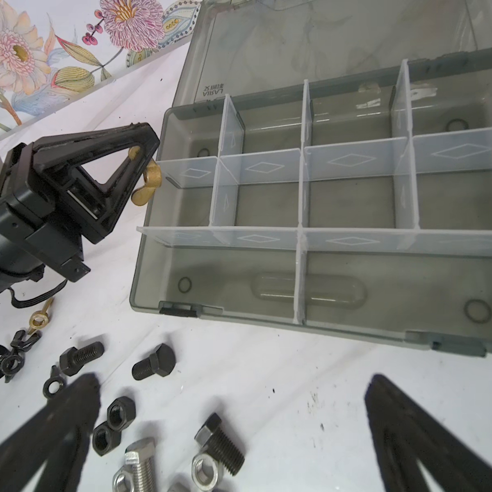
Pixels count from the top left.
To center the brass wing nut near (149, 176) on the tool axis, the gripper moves 6.5 cm to the left and 3.2 cm up.
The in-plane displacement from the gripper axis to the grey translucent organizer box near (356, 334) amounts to 8.5 cm to the right and 5.2 cm down.
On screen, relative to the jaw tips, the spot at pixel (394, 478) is lower.
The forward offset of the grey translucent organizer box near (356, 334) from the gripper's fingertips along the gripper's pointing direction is 7.9 cm.
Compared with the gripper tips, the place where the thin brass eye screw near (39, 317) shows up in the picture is higher.
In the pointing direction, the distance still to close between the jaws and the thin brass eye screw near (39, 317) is 19.7 cm.
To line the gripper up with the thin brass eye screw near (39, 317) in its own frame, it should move 23.6 cm to the left and 14.4 cm down.
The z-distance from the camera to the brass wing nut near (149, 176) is 21.4 cm.
